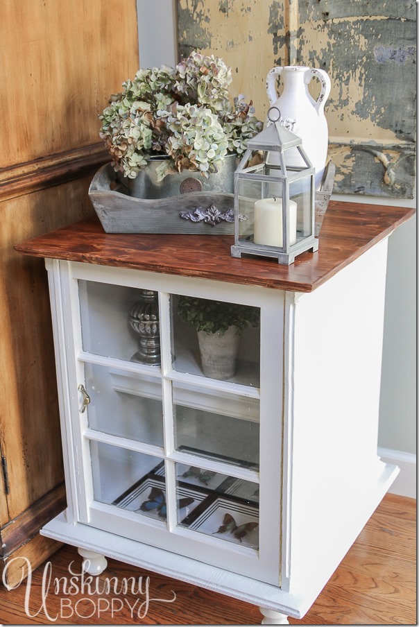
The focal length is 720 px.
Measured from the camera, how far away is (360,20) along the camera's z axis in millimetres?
1671

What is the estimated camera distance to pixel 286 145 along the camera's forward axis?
51.9 inches

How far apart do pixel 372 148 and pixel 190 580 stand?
109cm

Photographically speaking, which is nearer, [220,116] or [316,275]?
[316,275]

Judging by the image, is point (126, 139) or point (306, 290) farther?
point (126, 139)

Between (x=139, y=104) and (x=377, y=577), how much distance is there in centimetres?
123

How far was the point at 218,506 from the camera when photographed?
1542mm

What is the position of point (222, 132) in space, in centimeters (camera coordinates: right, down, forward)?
(3, -37, 147)

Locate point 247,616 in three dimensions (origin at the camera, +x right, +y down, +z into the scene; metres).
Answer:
(0.09, 0.69, 1.62)

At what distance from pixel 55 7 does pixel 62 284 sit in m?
0.62

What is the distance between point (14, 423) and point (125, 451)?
28 cm

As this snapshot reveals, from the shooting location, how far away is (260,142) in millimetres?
1330

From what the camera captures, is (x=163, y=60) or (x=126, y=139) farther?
(x=163, y=60)

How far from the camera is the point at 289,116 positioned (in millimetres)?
1518

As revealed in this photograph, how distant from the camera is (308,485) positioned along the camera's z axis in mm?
1476

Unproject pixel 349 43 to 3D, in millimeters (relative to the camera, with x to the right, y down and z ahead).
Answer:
(333, -640, 1697)

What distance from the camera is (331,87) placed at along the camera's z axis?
5.75 feet

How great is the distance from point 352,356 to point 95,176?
70cm

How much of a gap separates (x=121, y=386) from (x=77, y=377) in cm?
10

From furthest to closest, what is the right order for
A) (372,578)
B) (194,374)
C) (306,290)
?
(372,578) > (194,374) > (306,290)

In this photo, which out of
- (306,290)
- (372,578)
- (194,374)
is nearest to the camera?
(306,290)

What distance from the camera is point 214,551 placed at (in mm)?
1532

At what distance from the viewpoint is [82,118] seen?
1736 millimetres
